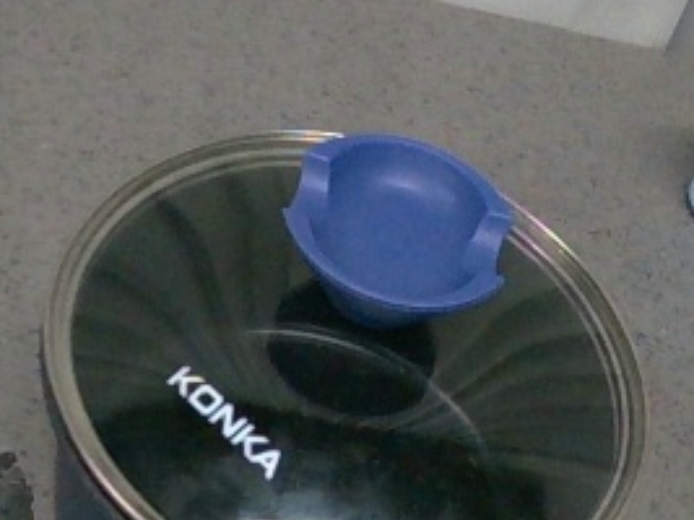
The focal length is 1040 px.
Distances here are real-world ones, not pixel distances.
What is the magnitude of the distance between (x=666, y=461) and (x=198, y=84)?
0.273 metres

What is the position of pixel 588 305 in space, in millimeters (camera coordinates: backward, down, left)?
(-313, 14, -73)

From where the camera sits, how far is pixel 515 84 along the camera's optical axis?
0.574 metres

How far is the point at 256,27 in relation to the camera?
21.64 inches

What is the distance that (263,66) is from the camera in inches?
20.70

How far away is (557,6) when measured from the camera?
622 mm

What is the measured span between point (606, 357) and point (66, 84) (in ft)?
0.949

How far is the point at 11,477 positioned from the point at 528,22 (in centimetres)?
57.5

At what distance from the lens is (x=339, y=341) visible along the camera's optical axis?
281mm

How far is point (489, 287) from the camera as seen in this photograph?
249 mm

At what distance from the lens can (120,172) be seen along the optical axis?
1.454 ft

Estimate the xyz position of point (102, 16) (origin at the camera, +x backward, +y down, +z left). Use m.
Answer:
(-0.523, -0.121, 0.122)

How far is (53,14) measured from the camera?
0.515m

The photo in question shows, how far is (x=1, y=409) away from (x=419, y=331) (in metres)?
0.147

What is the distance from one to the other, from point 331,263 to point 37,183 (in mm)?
215

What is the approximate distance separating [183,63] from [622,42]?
11.10 inches

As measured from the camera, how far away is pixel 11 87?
467 millimetres

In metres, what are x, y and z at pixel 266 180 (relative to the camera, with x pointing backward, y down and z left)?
(-0.326, -0.024, 0.025)

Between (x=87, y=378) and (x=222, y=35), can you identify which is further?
(x=222, y=35)
